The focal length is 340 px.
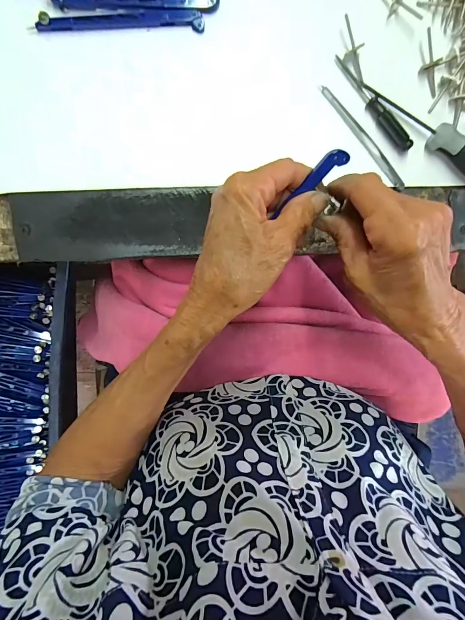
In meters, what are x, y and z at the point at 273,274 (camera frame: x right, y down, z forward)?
(0.024, -0.021, 0.198)

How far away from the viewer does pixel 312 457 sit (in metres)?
0.24

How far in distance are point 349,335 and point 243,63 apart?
0.833 feet

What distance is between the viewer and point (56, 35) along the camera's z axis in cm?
24.8

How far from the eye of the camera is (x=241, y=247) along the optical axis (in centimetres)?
19.1

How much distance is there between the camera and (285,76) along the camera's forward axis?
11.00 inches

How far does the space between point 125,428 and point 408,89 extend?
34.8 centimetres

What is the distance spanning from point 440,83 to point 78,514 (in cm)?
42.6

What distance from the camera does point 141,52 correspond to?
263 mm

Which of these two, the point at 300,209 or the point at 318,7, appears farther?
the point at 318,7

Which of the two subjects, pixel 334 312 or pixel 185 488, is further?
pixel 334 312

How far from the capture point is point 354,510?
0.656 feet

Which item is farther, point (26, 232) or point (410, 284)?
point (26, 232)

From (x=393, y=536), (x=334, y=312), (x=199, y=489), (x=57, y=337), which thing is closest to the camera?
(x=393, y=536)

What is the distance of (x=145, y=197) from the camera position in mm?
259

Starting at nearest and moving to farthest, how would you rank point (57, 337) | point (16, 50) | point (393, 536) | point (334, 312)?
point (393, 536) → point (16, 50) → point (334, 312) → point (57, 337)

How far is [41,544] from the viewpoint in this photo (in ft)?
0.65

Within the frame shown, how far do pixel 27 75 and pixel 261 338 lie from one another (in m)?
0.28

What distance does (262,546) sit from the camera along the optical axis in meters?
0.18

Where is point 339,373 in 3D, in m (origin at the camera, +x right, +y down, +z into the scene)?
(0.103, 0.061, 0.326)

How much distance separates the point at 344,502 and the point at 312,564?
50 millimetres

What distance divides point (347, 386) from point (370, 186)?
19.7 cm

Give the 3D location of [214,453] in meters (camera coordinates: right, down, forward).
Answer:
(-0.012, 0.098, 0.232)
